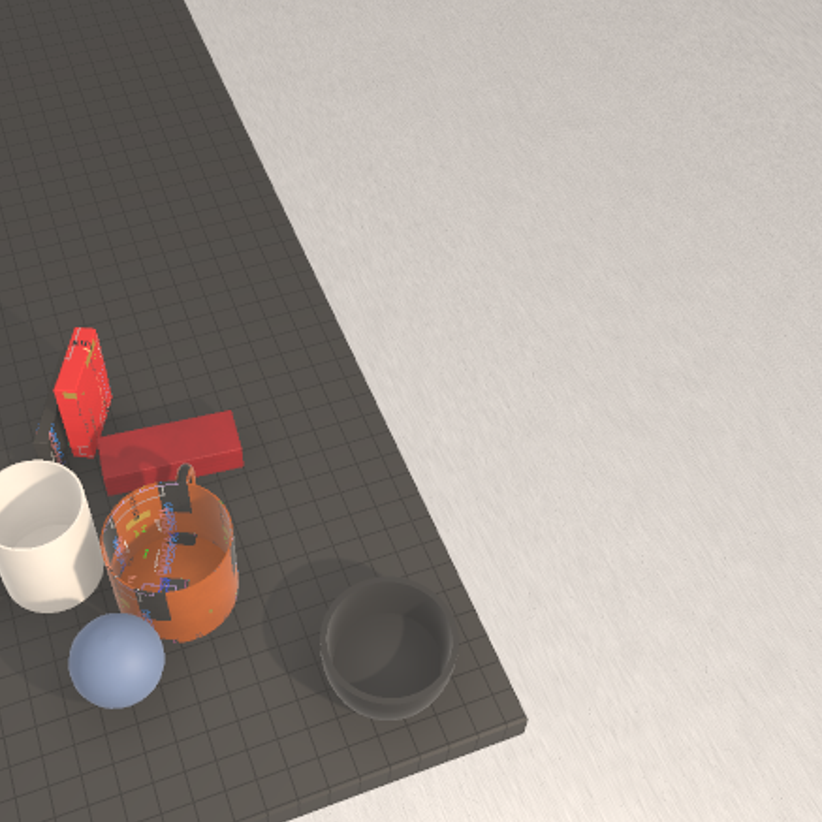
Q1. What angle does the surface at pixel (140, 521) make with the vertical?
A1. approximately 0 deg

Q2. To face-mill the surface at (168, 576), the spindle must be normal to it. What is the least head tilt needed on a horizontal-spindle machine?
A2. approximately 90 deg

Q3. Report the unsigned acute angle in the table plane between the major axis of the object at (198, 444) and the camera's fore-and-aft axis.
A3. approximately 68 deg

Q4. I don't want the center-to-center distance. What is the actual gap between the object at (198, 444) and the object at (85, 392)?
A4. approximately 0.2 inches

